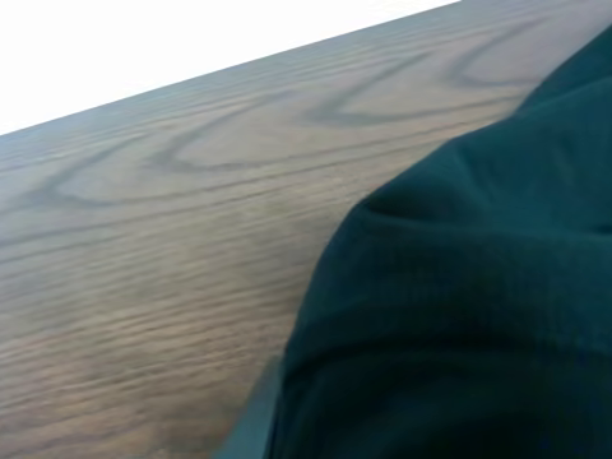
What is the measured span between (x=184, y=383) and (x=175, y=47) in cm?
25.3

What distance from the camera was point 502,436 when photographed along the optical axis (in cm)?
14.6

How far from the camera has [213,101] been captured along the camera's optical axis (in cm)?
30.8

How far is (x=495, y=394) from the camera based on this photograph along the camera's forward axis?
0.156m

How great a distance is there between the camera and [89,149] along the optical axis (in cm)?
29.3

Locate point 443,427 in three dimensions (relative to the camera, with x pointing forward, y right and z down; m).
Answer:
(0.148, 0.049, 0.071)

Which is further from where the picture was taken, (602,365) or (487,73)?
(487,73)

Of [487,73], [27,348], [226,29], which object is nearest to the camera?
[27,348]

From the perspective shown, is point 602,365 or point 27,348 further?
point 27,348

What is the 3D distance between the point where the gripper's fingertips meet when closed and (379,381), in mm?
75

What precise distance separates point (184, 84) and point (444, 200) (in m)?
0.231

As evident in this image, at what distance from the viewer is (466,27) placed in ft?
1.046

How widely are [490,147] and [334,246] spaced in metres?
0.106

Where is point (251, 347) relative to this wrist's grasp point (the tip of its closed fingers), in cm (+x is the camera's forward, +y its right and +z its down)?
(8.1, -1.9, 1.7)

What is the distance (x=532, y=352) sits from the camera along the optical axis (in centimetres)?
16.5

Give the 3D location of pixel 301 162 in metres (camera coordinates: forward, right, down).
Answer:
(0.248, -0.003, -0.040)

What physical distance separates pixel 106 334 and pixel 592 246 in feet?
0.737

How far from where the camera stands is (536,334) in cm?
16.8

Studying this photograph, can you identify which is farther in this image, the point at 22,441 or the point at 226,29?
the point at 226,29

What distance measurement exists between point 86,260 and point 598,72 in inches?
12.60

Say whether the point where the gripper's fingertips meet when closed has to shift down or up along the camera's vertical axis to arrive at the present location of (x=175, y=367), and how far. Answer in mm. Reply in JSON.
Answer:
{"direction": "down", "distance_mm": 26}

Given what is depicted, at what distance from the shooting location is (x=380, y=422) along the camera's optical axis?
148mm

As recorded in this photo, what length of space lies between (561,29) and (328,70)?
0.166m

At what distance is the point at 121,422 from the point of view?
0.163 meters

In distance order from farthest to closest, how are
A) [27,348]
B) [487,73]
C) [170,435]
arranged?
[487,73] → [27,348] → [170,435]

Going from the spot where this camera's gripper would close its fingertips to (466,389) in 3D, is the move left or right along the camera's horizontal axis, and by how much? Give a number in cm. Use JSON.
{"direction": "right", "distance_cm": 6.5}

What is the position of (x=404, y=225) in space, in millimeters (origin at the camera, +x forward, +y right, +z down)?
(200, 47, -2)
